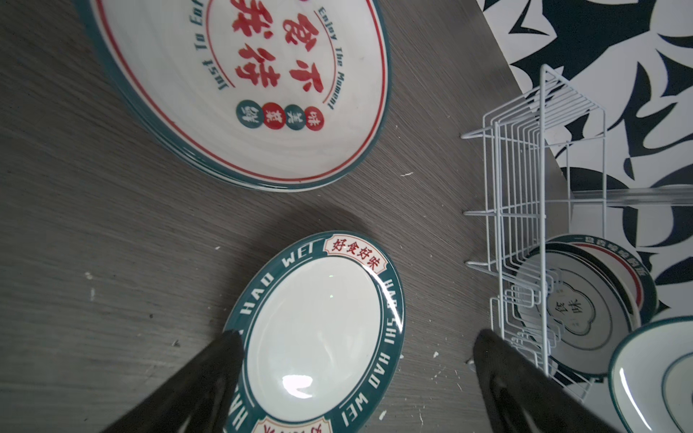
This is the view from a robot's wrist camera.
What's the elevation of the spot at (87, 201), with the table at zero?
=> approximately 0.0 cm
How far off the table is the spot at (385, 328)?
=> approximately 2.7 cm
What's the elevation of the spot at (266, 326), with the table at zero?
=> approximately 2.2 cm
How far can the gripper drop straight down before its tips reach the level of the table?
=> approximately 13.1 cm
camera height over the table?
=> approximately 20.9 cm
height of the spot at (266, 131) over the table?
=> approximately 3.4 cm
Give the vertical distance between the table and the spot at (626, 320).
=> approximately 15.5 cm
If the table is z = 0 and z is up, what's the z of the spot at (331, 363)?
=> approximately 2.3 cm
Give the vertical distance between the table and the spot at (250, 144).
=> approximately 3.9 cm
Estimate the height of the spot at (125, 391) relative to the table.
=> approximately 0.0 cm
